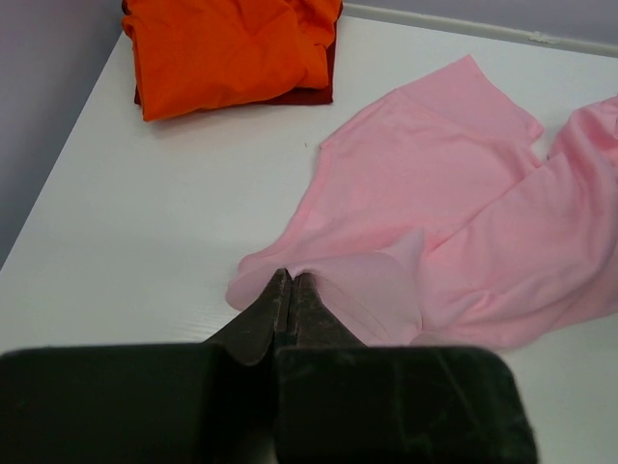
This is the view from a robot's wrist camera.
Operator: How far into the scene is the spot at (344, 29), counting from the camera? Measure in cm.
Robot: I'd estimate 54.1 centimeters.
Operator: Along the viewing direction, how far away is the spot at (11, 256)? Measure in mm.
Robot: The camera is 382 millimeters from the spot at (11, 256).
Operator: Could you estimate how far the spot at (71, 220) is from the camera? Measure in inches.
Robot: Looks like 15.7 inches.
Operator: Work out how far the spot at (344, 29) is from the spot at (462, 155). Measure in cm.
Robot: Roughly 25.5 centimeters in a straight line.
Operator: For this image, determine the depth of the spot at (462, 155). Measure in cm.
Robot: Around 46.0 centimeters.
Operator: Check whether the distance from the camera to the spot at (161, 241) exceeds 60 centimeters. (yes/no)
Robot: no
